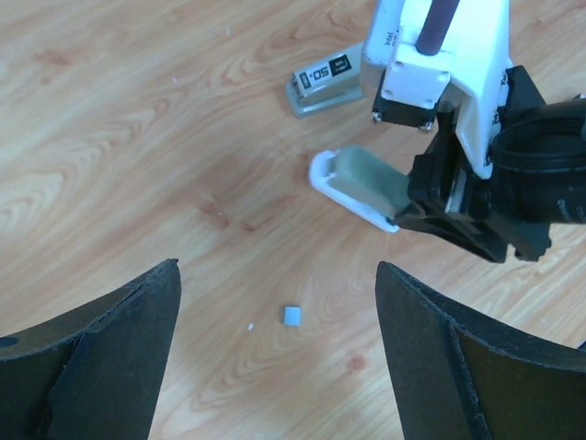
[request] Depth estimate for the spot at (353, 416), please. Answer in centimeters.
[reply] about 32.2 cm
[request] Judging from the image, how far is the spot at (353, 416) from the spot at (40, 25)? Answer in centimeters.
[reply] about 41.2 cm
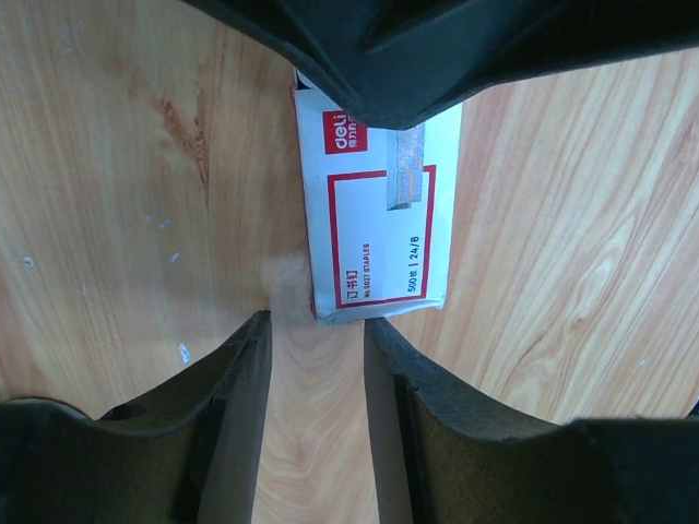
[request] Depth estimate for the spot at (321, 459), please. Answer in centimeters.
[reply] about 19.6 cm
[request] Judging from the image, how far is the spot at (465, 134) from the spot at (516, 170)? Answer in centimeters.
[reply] about 2.0 cm
